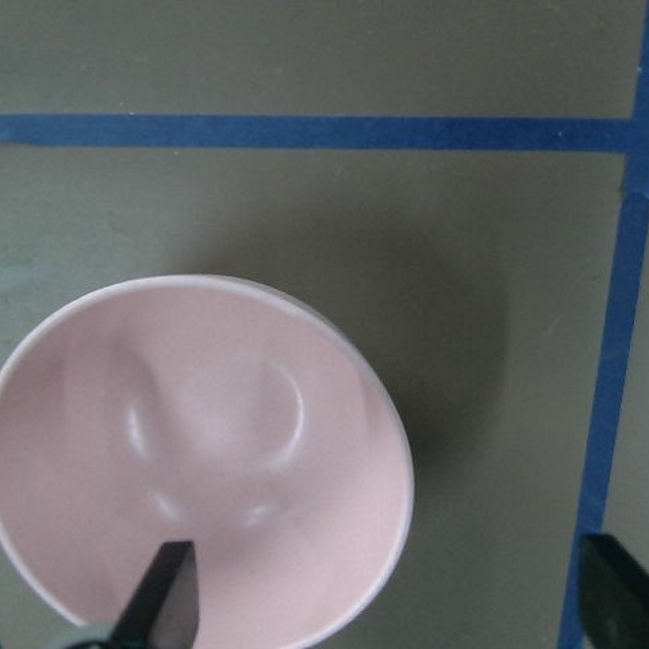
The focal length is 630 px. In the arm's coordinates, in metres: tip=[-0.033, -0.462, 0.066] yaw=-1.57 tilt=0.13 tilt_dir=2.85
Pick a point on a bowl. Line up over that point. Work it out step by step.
Bowl: at (199, 446)
Spot straight below the gripper: (381, 516)
Gap right in the image ≈ -0.064 m
Gap up in the image ≈ 0.001 m
Image right, in the arm's axes = (cos(yaw), sin(yaw)) = (cos(-1.57), sin(-1.57)) = (0.001, -1.000)
Image up, in the arm's axes = (-sin(yaw), cos(yaw)) = (1.000, 0.001)
Move = gap right × image right + gap up × image up = -0.064 × (0.001, -1.000) + 0.001 × (1.000, 0.001) = (0.001, 0.064) m
Target = tip + move = (-0.033, -0.462) + (0.001, 0.064) = (-0.032, -0.398) m
Length of the move = √(0.001² + 0.064²) = 0.064 m
Already lined up (within 0.02 m)? 0.064 ≥ 0.02, so no
